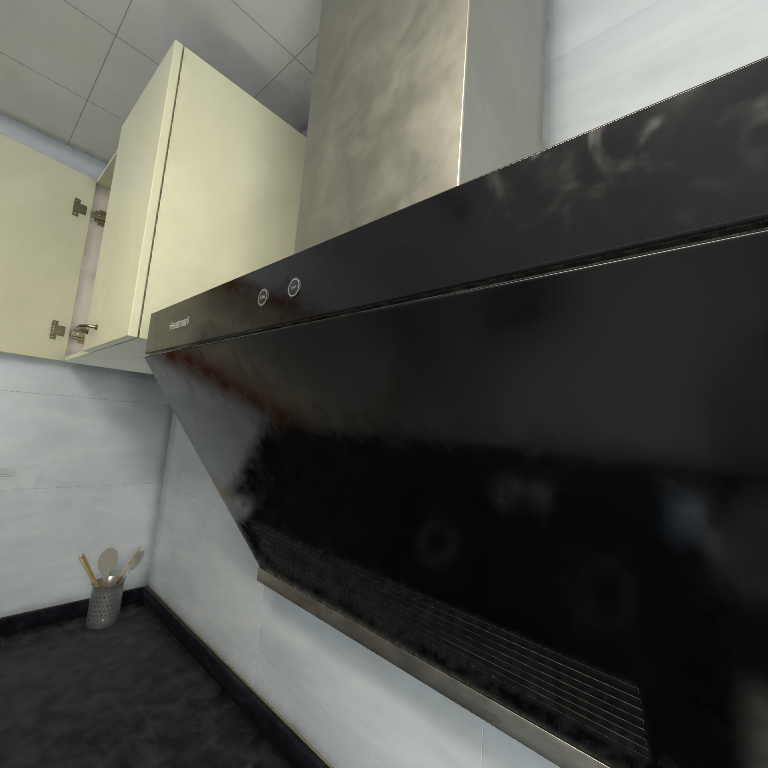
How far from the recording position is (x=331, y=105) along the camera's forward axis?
63.2cm

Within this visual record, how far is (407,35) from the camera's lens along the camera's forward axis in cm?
52.9

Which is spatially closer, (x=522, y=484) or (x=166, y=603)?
(x=522, y=484)

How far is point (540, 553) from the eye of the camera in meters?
0.323

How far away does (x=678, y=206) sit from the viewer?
0.603 ft

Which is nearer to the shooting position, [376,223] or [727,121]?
[727,121]

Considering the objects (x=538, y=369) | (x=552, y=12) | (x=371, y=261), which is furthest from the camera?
(x=552, y=12)

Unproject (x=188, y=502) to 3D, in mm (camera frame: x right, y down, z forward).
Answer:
(-680, 412, 1337)

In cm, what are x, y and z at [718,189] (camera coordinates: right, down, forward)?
(15.2, -8.8, 17.5)

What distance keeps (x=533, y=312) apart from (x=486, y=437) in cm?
10.9

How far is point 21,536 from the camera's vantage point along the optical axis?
1.214m

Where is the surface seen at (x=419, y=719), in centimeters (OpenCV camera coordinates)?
(5.9, 55.9, 64.1)

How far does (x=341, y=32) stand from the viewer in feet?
2.108

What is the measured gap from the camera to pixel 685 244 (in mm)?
182

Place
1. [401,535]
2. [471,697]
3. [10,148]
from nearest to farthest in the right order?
[401,535], [471,697], [10,148]

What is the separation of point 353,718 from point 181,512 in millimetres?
931

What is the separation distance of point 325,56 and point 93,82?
0.838 metres

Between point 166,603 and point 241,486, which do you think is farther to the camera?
point 166,603

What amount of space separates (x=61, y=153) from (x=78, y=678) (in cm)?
161.1

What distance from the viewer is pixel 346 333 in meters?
0.345

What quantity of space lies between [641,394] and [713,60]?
1.891 ft

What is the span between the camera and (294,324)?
0.399 metres

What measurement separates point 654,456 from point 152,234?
0.906 metres
